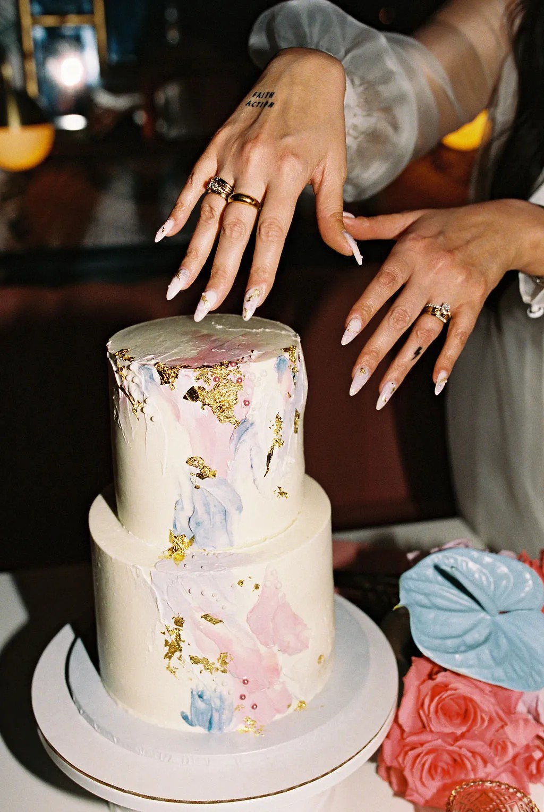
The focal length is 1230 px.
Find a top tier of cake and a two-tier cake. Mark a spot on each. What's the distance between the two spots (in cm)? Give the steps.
Top tier of cake: pixel (207, 430), depth ≈ 83.4 cm
Two-tier cake: pixel (210, 530), depth ≈ 85.9 cm
Gap across the image ≈ 7.0 cm
Depth gap = 85.9 − 83.4 = 2.5 cm
Straight-line distance = √(gap across the image² + depth gap²) = √(7.0² + 2.5²) = 7.4 cm
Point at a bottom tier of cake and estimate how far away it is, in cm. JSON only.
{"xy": [216, 623], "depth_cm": 85.3}
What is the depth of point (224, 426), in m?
0.835
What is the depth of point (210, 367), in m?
0.826
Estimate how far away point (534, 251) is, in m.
1.069
